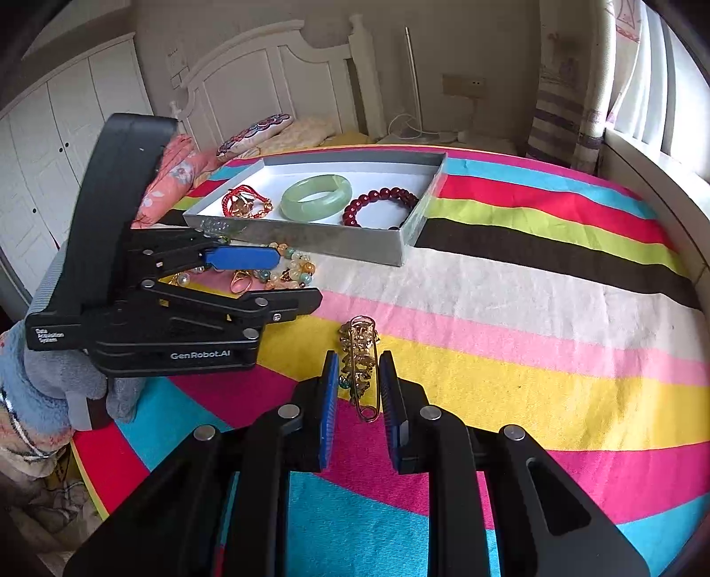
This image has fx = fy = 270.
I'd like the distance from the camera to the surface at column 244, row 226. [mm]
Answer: 240 millimetres
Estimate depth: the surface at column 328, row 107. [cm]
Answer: 101.0 centimetres
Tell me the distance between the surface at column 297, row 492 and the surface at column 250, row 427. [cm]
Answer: 6.9 centimetres
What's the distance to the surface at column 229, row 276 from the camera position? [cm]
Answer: 22.9 centimetres
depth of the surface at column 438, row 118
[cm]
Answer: 88.9 centimetres
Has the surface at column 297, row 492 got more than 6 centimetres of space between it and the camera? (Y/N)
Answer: Y
